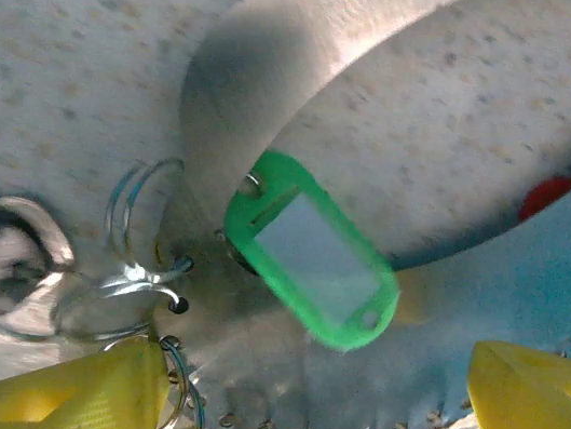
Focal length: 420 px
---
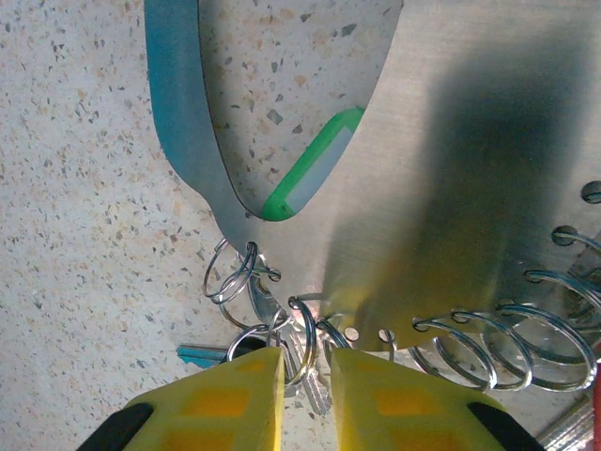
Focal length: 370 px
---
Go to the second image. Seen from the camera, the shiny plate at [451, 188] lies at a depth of 8 centimeters.
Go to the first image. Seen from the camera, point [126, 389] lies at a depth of 8 centimeters.
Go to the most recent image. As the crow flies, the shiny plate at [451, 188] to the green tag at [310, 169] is 4 centimeters.
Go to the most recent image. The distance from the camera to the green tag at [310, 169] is 10 centimeters.
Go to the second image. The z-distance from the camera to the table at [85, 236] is 15 centimeters.
